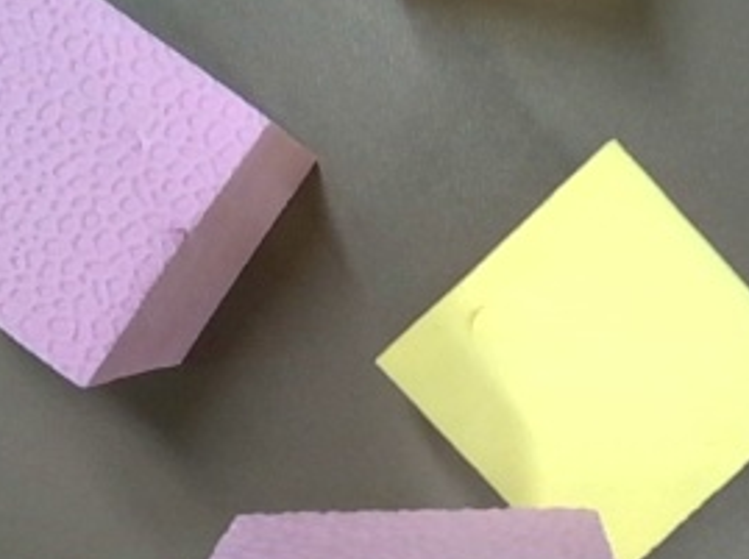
Determine the physical width of the yellow block at (605, 365). Best guess: 59 millimeters.
How far apart, point to point, are the yellow block at (605, 365) and the pink block at (84, 184)? I'd say 100 millimeters.
